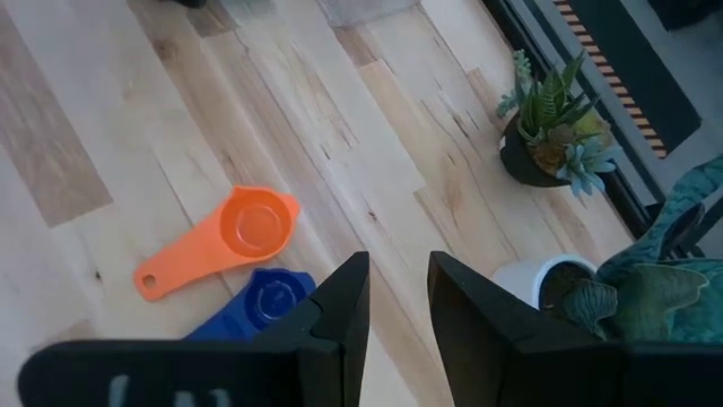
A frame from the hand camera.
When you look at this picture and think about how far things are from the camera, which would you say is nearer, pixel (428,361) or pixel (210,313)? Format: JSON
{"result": "pixel (210,313)"}
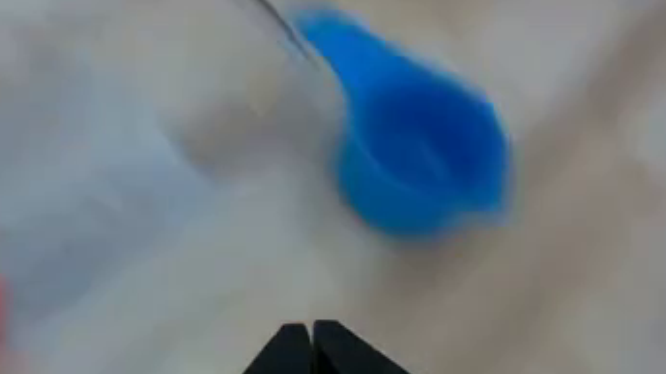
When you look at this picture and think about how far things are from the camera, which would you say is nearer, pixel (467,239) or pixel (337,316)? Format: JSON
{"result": "pixel (337,316)"}
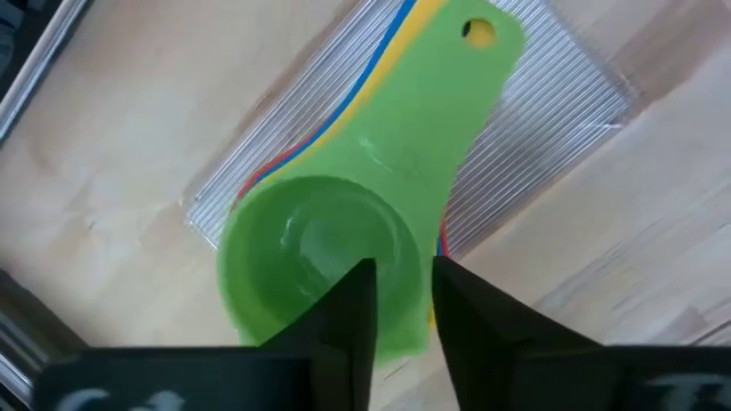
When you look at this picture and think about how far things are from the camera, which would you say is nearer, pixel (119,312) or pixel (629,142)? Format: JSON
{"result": "pixel (629,142)"}
